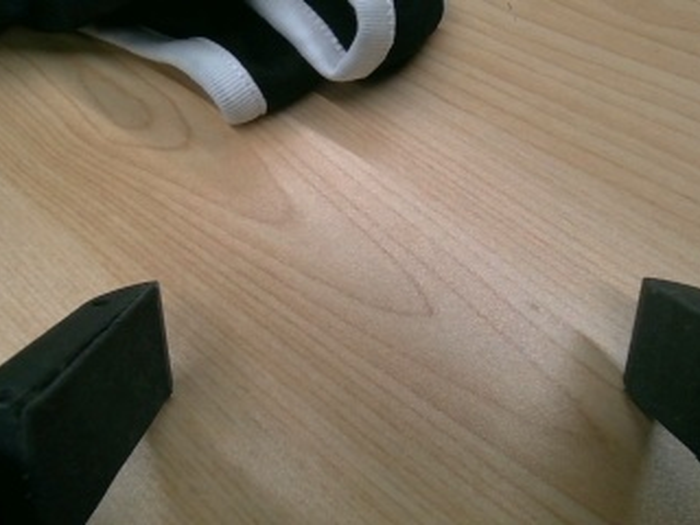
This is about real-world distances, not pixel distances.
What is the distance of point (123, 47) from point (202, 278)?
0.076 m

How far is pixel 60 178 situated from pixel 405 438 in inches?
4.17

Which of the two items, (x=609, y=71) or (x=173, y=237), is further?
(x=609, y=71)

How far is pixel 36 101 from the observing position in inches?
5.26

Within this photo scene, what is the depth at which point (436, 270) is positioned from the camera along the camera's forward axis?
4.29 inches

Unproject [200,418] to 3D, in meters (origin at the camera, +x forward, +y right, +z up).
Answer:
(0.094, -0.030, -0.031)

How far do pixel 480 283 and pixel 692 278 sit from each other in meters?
0.049

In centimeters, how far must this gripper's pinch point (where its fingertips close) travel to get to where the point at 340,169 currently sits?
3.4

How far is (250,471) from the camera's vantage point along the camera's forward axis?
0.090 meters

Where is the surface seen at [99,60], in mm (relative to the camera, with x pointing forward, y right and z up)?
(141, -75, 60)

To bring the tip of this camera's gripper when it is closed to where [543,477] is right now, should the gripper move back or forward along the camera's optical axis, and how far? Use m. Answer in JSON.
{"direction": "back", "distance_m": 0.023}

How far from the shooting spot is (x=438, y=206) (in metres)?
0.117

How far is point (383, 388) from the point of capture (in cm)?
9.7

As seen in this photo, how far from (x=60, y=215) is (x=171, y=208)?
2.7cm

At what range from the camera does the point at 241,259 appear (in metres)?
0.110

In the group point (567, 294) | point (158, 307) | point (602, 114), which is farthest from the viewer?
point (602, 114)

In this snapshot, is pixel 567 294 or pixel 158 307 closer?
pixel 158 307

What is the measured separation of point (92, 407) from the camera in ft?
0.201

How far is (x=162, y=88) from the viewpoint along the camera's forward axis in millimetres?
135

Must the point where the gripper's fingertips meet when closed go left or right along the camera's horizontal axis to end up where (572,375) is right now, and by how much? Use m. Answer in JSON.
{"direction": "right", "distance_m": 0.037}

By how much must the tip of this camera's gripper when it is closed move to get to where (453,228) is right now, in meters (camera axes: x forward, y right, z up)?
(0.002, 0.016, 0.015)

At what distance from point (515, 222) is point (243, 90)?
7.4 cm

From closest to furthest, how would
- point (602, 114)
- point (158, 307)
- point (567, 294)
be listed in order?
point (158, 307) < point (567, 294) < point (602, 114)

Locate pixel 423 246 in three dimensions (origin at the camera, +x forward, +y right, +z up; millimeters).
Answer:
(112, 17, 4)

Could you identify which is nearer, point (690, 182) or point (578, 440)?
point (578, 440)

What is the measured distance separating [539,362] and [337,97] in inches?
3.42

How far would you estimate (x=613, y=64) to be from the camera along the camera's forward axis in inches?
5.49
